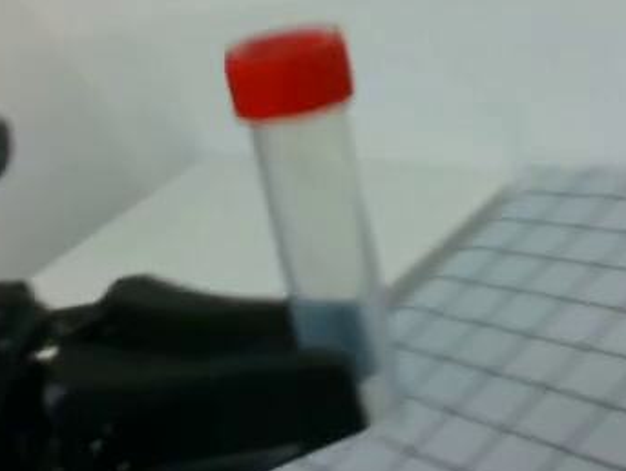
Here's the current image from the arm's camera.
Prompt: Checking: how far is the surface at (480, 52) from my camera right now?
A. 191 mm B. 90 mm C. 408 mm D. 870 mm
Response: D. 870 mm

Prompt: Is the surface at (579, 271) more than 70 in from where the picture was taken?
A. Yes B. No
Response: B. No

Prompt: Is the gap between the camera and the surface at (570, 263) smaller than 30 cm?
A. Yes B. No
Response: B. No

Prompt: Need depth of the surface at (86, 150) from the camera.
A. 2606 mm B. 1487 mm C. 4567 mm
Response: B. 1487 mm

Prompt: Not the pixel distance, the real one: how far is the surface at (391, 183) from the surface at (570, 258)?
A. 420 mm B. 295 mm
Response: B. 295 mm

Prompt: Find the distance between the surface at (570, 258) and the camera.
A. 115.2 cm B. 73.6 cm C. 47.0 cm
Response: B. 73.6 cm

